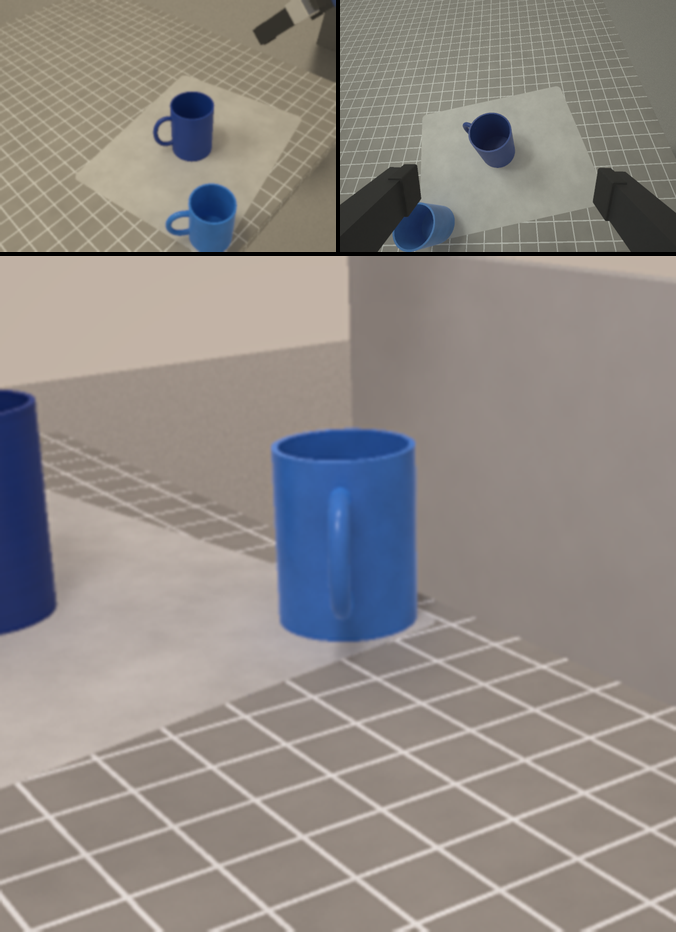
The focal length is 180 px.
Q1. Does the end effector need a leftward or rightward shift to align with the mug at x=491, y=138?
A1. left

Q2. How far in front of the tool tip does the mug at x=491, y=138 sit along the gripper's pointing direction, ignoring sideways offset?
A2. 0.327 meters

